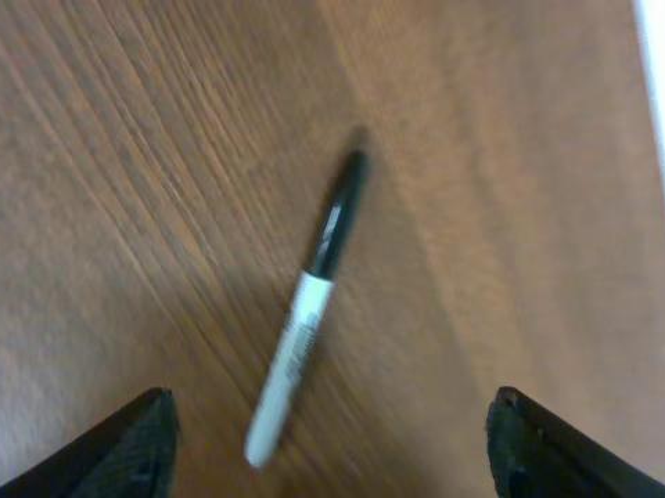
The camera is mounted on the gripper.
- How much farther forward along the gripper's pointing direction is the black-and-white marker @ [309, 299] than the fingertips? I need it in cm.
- 8.7 centimeters
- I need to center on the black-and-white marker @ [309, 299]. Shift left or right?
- Left
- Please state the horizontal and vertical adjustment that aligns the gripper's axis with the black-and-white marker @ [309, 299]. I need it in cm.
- 1.2 centimeters left, 2.8 centimeters down
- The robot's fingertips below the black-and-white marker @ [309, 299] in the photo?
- Yes
